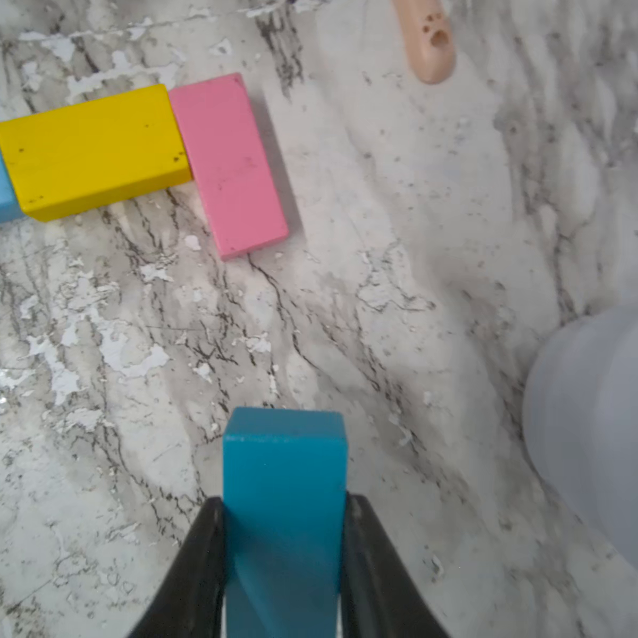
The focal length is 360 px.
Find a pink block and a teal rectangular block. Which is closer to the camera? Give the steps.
Pink block: pixel (215, 118), depth: about 13.4 cm
Teal rectangular block: pixel (285, 448), depth: about 8.1 cm
Comparison: 8.1 < 13.4
Closer to the camera: teal rectangular block
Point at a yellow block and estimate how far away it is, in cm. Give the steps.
Location: (94, 153)
Edges: (9, 176), (177, 129)
Span in pixels = sqrt((177 - 9)^2 + (176 - 129)^2) = 174 px
True span: about 6.0 cm
Distance = focal length * true span / span in pixels = 360 * 6.0 / 174 = 12.4 cm
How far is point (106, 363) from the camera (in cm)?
14.3
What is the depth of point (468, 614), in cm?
17.4
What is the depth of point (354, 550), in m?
0.080
